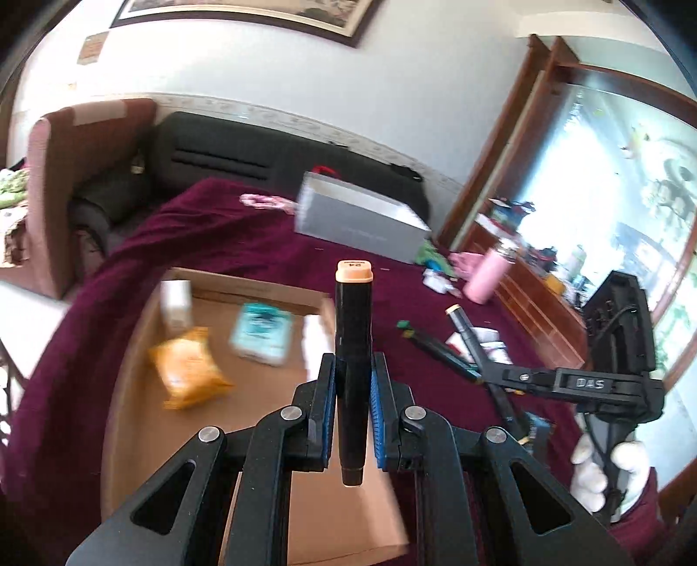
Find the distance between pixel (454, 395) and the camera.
roughly 33.3 cm
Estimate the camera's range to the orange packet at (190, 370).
roughly 18.4 cm
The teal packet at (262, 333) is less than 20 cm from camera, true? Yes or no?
no
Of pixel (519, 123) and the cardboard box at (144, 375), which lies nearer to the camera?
the cardboard box at (144, 375)
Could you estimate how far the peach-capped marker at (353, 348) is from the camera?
roughly 9.8 cm
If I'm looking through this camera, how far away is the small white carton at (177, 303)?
roughly 21.3 cm
